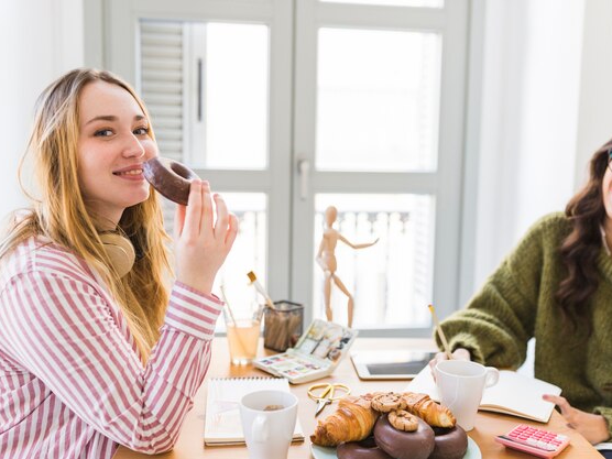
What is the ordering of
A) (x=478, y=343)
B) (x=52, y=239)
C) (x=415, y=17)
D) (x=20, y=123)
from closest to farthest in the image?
1. (x=52, y=239)
2. (x=478, y=343)
3. (x=20, y=123)
4. (x=415, y=17)

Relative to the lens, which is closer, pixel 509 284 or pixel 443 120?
pixel 509 284

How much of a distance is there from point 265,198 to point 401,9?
917 mm

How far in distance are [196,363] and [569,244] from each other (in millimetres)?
1076

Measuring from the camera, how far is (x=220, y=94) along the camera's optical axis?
2.49 metres

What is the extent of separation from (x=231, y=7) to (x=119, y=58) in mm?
463

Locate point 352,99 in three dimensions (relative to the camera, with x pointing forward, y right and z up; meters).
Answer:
(2.54, 0.19, 0.54)

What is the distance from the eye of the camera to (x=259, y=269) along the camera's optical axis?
2.52 metres

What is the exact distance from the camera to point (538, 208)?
2.21 meters

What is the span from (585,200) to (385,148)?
1.09m

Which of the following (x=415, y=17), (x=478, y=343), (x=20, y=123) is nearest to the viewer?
(x=478, y=343)

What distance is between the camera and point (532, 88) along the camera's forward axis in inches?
88.8

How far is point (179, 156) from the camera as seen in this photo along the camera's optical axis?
2.44 metres

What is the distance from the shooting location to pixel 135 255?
1.32 m

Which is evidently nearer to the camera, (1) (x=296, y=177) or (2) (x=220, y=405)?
(2) (x=220, y=405)

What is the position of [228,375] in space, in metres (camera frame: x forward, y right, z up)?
(1.36, -0.17, -0.32)

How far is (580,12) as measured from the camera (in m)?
1.98

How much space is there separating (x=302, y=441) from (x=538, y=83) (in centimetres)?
171

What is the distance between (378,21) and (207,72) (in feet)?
2.32

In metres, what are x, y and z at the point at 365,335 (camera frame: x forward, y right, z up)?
(2.56, 0.25, -0.44)

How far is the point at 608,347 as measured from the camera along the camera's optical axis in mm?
1540

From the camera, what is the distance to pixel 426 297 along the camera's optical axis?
2615 millimetres

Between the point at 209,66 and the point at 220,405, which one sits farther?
the point at 209,66
